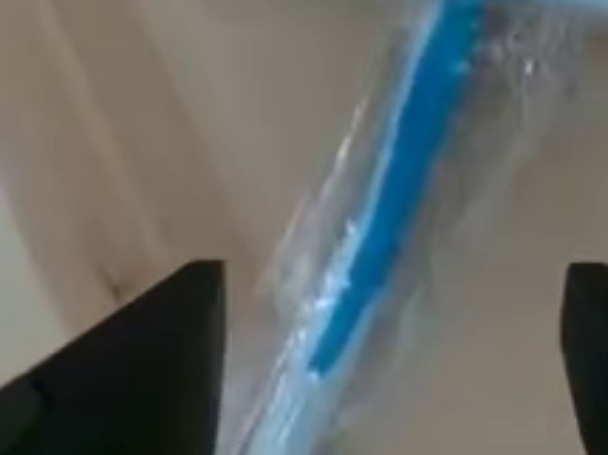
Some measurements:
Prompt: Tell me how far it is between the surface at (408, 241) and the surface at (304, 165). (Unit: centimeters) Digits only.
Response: 2.0

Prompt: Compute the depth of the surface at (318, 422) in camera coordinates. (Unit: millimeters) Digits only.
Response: 149

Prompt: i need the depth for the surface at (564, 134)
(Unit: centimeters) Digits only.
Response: 12.7

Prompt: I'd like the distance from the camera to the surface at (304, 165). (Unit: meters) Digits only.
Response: 0.140

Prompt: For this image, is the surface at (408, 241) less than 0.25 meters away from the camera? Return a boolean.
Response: True

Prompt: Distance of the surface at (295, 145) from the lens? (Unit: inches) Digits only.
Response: 5.5

